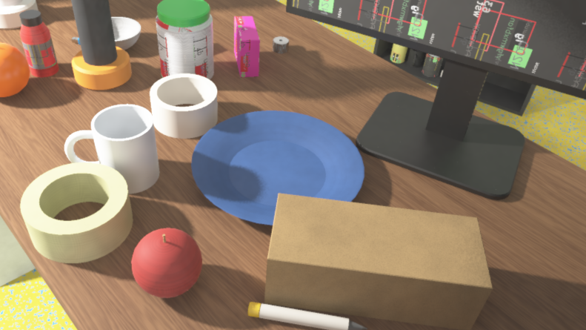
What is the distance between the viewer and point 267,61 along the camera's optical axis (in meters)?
0.94

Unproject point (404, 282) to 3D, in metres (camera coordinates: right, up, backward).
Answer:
(0.108, -0.114, -0.521)

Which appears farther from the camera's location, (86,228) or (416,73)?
(416,73)

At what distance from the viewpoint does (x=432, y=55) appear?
236.0cm

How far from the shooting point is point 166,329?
0.54m

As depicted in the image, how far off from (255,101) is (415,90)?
27.0cm

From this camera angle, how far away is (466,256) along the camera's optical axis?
540mm

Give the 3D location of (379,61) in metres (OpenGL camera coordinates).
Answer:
(0.154, 0.183, -0.962)

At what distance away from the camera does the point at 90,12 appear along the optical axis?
0.77m

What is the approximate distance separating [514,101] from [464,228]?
1.95 meters

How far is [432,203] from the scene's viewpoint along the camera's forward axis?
2.300 feet

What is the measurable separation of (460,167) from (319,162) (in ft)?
0.64

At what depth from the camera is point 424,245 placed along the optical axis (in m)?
0.55

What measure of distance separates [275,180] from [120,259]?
21.9cm

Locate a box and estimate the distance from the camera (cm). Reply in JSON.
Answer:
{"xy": [377, 262], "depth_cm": 52.5}

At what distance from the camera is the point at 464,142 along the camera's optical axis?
2.581 feet

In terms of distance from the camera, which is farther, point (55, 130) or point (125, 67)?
point (125, 67)

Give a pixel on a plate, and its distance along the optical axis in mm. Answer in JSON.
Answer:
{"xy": [274, 163], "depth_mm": 730}

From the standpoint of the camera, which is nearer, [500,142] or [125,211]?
[125,211]

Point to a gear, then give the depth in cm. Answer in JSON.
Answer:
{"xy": [280, 44], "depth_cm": 94.8}

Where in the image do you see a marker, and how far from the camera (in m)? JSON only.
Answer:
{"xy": [303, 317], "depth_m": 0.543}
